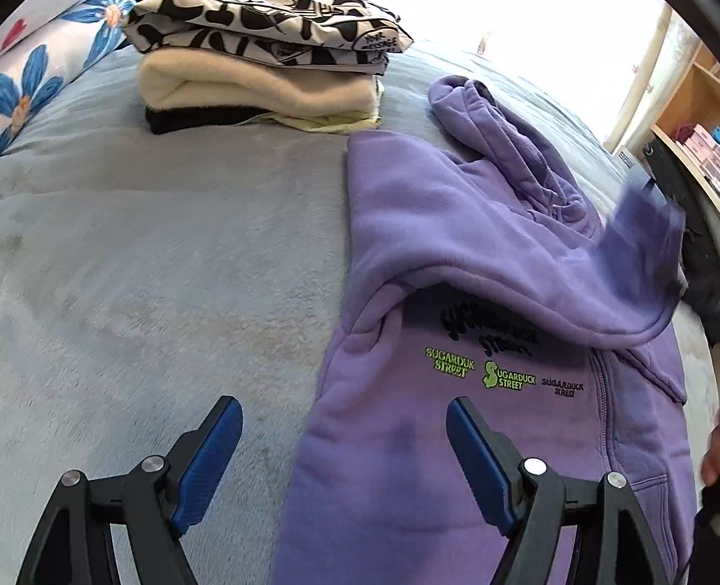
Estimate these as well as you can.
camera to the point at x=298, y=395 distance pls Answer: 15.0 centimeters.
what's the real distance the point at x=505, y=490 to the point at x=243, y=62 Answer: 35.6 centimeters.
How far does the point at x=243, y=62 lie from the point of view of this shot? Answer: 23.2 centimeters.
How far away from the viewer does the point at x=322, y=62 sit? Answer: 25.2 centimeters.
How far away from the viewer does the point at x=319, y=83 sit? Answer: 27.4 centimeters.
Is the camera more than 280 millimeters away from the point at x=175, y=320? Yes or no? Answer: No.
